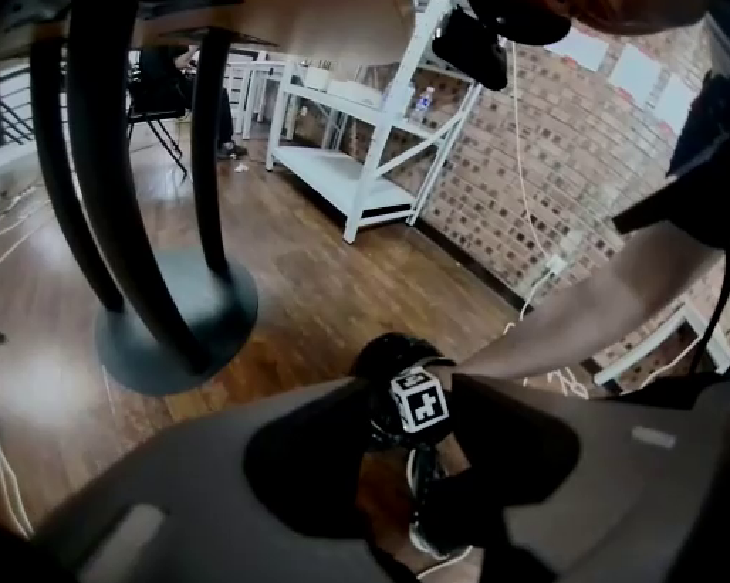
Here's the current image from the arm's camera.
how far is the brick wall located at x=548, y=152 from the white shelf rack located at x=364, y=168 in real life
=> 90.6 centimetres
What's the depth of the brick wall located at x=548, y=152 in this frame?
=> 67.1 centimetres
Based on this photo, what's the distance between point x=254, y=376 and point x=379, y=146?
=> 87.9 centimetres
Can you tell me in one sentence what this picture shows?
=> It's a tilted, wide-angle view of a room with a wooden floor, a patterned brick wall, white shelving and a dark table base, with someone's arm and a cube bearing a black-and-white pattern in the foreground.
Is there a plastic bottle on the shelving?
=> Yes, a clear bottle is standing on the shelving.
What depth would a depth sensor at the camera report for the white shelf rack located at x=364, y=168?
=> 79.9 centimetres
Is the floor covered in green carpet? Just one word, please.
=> No
